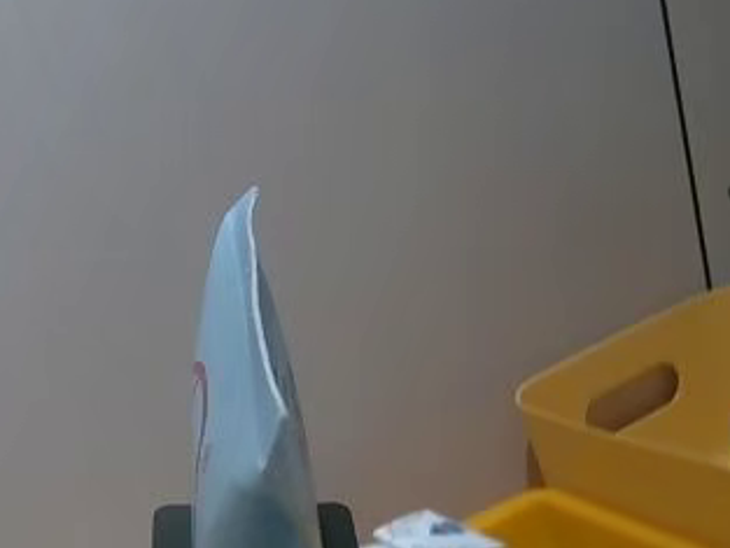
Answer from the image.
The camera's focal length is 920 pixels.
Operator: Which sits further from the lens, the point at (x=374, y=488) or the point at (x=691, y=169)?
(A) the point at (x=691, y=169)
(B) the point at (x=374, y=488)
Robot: A
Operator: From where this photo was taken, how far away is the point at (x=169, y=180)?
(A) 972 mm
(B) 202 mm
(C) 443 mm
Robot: C
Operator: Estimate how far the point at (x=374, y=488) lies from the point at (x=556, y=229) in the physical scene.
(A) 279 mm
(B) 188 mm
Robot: B
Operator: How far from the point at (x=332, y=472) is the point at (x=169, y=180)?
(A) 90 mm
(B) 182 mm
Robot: B
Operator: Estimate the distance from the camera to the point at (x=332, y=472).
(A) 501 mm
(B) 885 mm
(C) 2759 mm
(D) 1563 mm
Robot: A
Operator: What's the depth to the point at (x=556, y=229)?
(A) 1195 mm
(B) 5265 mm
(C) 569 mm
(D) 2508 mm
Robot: C
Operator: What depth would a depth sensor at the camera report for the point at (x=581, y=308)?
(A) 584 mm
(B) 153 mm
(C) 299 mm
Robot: A
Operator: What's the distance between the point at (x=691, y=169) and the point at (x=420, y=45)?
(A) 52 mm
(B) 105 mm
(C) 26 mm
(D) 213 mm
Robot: D
